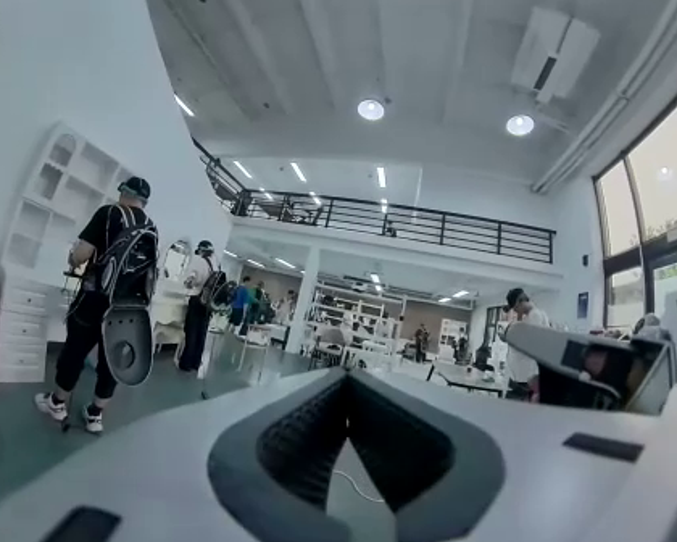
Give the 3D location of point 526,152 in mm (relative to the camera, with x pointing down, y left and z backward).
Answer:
(-2877, -4717, -4713)

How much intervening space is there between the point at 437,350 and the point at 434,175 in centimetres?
504.4

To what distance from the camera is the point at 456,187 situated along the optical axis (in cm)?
551.6

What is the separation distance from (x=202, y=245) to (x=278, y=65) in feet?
15.687

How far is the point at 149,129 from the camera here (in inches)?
79.04

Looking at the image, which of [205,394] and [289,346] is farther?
[289,346]

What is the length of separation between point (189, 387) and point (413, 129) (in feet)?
22.154

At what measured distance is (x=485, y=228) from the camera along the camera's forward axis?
4.841 metres

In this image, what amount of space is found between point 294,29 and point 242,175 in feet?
20.910

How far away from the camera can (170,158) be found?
2418mm

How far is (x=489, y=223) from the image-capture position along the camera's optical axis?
4.937 m

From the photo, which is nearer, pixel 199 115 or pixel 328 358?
pixel 328 358

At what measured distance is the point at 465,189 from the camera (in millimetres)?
5437

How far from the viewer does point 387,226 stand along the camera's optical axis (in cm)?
537.5

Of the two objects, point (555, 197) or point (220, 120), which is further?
point (220, 120)

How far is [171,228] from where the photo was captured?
8.959ft

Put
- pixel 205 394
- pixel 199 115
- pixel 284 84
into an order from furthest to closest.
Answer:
pixel 199 115 > pixel 284 84 > pixel 205 394

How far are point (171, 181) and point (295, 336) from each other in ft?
12.518

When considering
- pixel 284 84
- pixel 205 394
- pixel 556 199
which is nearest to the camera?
pixel 205 394

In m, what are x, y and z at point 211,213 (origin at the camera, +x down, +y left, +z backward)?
(-0.857, 1.964, -3.460)

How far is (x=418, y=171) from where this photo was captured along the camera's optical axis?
6.688m

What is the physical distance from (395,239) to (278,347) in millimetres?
3598

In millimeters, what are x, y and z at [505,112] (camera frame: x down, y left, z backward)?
(-3547, -3817, -4166)
